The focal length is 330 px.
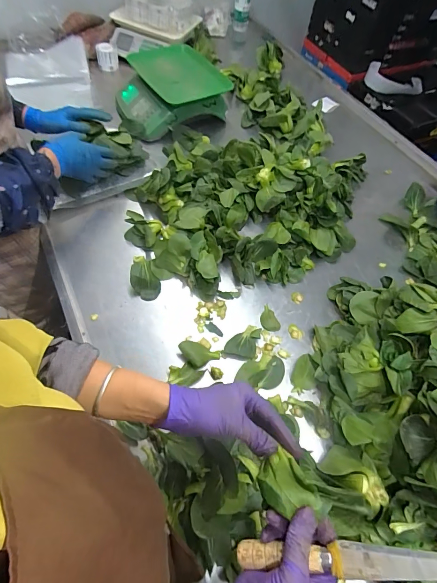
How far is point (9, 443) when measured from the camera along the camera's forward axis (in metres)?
0.19

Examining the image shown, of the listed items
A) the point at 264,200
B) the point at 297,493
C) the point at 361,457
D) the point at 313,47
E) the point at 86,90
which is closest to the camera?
the point at 297,493

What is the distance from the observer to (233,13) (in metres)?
1.31

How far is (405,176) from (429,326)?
2.158 ft

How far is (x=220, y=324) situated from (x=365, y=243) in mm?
454

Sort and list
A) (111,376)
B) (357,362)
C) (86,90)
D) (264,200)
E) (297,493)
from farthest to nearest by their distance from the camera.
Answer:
(86,90), (264,200), (357,362), (111,376), (297,493)

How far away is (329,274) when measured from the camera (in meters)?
0.77

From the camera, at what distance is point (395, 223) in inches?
34.05

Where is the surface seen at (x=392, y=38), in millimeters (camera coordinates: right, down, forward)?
(783, -1146, 1517)

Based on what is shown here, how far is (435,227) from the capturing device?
0.85 meters

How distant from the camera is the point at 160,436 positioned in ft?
1.76

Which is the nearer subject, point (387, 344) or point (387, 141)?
point (387, 344)

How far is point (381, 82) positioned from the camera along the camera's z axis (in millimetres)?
1633

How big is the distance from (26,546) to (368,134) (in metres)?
1.25

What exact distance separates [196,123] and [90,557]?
1.07 meters

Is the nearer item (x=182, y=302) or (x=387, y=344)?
(x=387, y=344)

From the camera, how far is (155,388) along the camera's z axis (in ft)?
1.26

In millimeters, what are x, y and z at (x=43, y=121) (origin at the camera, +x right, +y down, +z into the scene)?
(-402, -391, 744)

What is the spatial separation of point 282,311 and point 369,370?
202mm

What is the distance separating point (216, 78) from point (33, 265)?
0.71 metres

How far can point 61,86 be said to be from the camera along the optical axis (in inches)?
38.61

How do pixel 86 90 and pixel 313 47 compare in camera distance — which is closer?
pixel 86 90

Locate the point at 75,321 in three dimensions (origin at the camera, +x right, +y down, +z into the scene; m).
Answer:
(-0.276, 0.056, 0.630)
